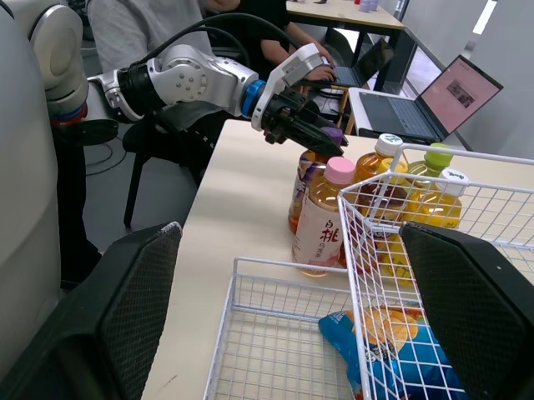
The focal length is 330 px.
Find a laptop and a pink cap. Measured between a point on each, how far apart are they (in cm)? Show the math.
Laptop: pixel (427, 118), depth ≈ 127.0 cm
Pink cap: pixel (340, 168), depth ≈ 35.3 cm
Offset in the image plane ≈ 63.0 cm
Depth offset = 127.0 - 35.3 = 91.7 cm
Distance = sqrt(offset in the image plane^2 + depth offset^2) = sqrt(63.0^2 + 91.7^2) = 111.3 cm
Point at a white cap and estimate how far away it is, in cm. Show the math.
Location: (388, 142)
Edge pixels: (383, 154), (393, 134)
Size in pixels = sqrt((393 - 383)^2 + (154 - 134)^2) = 22 px
Actual size ≈ 2.9 cm
Depth = focal length * actual size / size in pixels = 330 * 2.9 / 22 = 43.5 cm
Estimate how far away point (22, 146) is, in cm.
24.4
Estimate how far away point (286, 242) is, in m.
0.474
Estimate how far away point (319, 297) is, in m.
0.407
